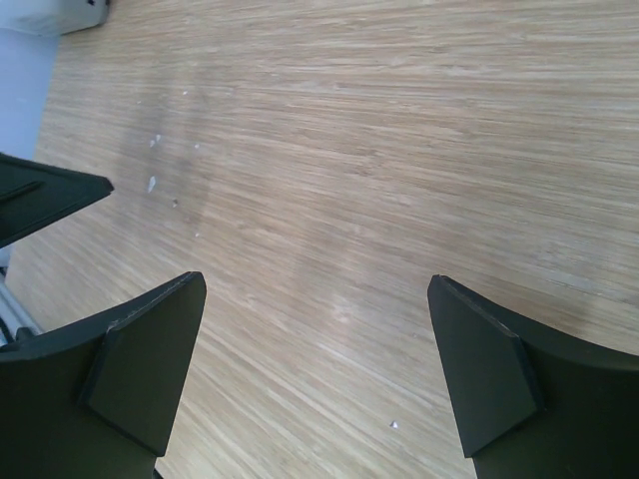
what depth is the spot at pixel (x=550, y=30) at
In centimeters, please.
17.8 cm
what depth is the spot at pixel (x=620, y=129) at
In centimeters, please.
15.9 cm
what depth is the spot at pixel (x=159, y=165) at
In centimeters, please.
36.6 cm
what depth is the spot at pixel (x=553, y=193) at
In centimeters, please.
17.1 cm
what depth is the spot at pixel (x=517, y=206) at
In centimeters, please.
17.9 cm
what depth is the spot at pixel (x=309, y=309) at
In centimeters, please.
24.4 cm
